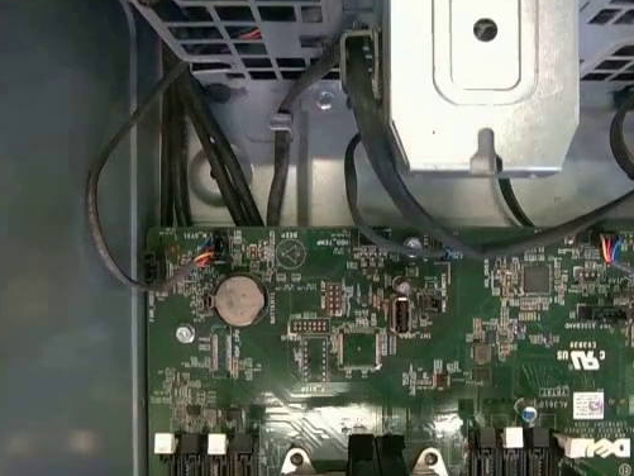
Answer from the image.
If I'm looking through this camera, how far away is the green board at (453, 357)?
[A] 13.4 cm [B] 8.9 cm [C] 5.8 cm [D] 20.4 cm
D
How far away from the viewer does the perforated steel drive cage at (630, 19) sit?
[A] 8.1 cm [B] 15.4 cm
B
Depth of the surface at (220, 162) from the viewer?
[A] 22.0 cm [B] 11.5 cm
A
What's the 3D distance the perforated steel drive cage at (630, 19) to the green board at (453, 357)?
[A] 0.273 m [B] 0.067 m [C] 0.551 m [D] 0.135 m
D
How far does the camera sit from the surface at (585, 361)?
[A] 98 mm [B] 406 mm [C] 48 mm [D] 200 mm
D
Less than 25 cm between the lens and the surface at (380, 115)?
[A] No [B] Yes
B
